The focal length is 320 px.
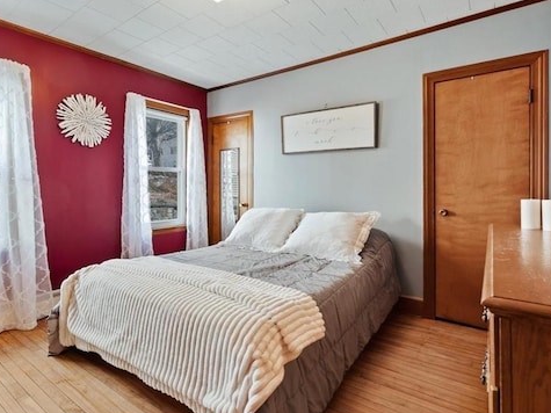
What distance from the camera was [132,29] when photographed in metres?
2.54

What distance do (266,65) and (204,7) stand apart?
1.22 metres

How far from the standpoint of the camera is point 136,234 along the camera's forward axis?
3.27 m

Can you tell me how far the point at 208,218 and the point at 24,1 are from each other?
110 inches

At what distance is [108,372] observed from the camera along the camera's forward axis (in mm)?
1967

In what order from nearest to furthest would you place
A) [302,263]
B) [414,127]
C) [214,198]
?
[302,263]
[414,127]
[214,198]

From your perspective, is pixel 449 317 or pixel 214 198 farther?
pixel 214 198

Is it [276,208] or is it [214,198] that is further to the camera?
[214,198]

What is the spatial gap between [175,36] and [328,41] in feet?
4.41

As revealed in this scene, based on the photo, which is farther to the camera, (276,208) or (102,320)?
(276,208)

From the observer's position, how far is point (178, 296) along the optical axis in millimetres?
1601

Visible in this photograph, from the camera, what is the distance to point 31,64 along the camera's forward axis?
2.56 m

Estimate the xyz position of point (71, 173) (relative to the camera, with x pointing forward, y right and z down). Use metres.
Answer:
(2.87, -1.88, -0.31)

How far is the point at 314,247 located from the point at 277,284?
81cm

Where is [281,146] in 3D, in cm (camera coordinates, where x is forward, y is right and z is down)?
(360, 6, -68)

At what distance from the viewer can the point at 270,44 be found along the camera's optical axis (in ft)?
9.47

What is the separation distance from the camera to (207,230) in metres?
4.08

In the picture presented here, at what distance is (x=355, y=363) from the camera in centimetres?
213

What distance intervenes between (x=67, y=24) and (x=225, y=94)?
1895 mm

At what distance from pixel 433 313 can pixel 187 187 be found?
2.87m

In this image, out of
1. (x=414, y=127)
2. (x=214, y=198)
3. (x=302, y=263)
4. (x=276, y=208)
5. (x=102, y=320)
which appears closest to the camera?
(x=102, y=320)

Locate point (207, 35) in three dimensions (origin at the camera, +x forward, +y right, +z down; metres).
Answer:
(2.68, -0.59, -1.47)

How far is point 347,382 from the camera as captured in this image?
1.93 metres
